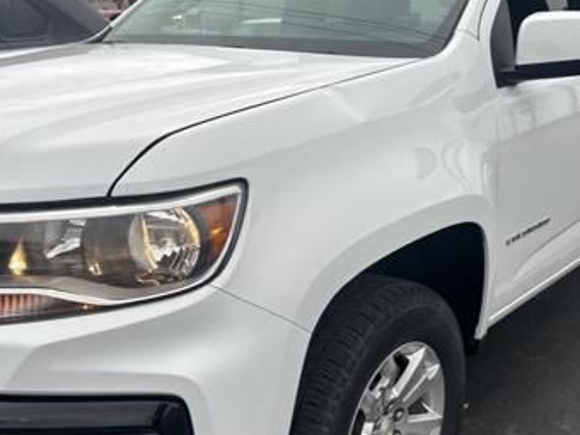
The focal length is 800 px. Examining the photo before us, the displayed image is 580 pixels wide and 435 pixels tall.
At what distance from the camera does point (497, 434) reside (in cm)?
302

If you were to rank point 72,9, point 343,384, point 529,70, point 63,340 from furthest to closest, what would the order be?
1. point 72,9
2. point 529,70
3. point 343,384
4. point 63,340

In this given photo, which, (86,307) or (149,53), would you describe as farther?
(149,53)

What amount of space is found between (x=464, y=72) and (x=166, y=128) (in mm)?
1067

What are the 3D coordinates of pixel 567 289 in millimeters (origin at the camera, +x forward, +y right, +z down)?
(4697, 1677, 432)

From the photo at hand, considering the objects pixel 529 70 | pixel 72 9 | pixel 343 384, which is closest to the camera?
pixel 343 384

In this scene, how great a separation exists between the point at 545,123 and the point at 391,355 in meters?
1.13

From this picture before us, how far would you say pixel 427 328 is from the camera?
215 centimetres

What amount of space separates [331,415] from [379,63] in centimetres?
101

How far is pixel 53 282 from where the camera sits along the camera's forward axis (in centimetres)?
157

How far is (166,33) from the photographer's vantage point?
3.15m

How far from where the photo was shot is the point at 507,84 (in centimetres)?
251

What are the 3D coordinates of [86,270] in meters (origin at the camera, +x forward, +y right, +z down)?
(1.57, -0.39, 0.10)

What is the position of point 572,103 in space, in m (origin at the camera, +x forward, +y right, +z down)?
(2.91, 1.04, -0.42)

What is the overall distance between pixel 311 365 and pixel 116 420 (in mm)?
497

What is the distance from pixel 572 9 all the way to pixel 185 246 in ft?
8.37

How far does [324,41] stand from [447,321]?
39.4 inches

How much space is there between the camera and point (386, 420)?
2.16m

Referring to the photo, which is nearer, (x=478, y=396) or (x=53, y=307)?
(x=53, y=307)

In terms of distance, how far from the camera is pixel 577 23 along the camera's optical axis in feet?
8.00

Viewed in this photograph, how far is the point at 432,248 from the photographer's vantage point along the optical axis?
239 cm

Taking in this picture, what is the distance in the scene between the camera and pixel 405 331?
2.06m

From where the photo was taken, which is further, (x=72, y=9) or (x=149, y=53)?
(x=72, y=9)
